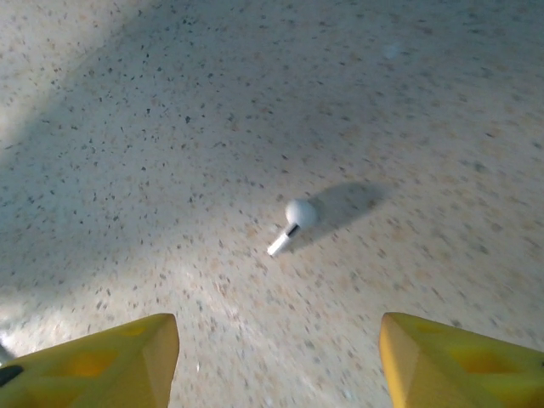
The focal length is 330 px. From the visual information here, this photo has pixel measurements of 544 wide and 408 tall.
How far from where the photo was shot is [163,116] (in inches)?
7.87

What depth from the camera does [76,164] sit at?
213mm

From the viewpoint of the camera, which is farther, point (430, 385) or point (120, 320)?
point (120, 320)

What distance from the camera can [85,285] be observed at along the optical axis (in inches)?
8.08

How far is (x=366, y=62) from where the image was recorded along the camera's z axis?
0.173 meters

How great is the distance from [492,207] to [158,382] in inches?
6.12

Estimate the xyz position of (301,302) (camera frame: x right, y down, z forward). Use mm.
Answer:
(15, 49, 172)

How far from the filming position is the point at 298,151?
0.585 ft

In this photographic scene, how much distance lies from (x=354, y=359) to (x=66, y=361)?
0.439 ft

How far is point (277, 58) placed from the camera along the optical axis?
0.185 meters

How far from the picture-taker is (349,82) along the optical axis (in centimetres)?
17.4

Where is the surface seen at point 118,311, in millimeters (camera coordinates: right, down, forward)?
(-93, 62, 198)

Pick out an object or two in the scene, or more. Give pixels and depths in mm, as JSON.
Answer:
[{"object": "loose white earbud", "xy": [293, 223], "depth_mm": 163}, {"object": "table", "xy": [127, 127], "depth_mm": 205}]

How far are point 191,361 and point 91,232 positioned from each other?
0.330 feet

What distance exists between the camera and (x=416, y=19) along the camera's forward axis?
168 mm

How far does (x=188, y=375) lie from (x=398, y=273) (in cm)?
12.7

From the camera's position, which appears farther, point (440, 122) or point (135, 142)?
point (135, 142)

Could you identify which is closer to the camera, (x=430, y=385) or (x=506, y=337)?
(x=430, y=385)
